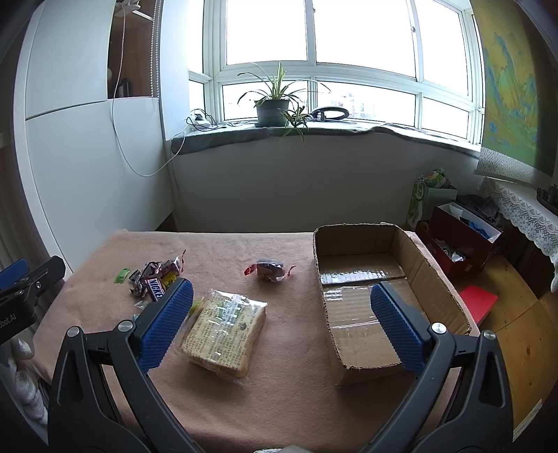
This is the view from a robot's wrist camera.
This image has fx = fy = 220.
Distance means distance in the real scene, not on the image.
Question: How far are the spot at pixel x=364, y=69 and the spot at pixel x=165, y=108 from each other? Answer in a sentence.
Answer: Measured in 3D, the distance from the spot at pixel x=364, y=69 to the spot at pixel x=165, y=108 is 137.3 cm.

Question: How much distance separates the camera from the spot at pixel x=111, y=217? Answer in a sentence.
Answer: The spot at pixel x=111, y=217 lies at roughly 50.2 cm from the camera.

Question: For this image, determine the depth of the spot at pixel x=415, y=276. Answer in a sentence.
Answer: From the viewpoint of this photo, the spot at pixel x=415, y=276 is 28.9 cm away.

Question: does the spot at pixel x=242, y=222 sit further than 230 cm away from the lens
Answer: no

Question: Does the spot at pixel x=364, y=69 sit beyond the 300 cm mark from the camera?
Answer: no

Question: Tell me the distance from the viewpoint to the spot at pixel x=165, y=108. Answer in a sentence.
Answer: The estimated depth of the spot at pixel x=165, y=108 from the camera is 73.3 cm.

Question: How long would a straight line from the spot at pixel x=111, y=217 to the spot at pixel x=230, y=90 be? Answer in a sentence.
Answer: distance from the spot at pixel x=111, y=217 to the spot at pixel x=230, y=90 is roughly 128.1 cm

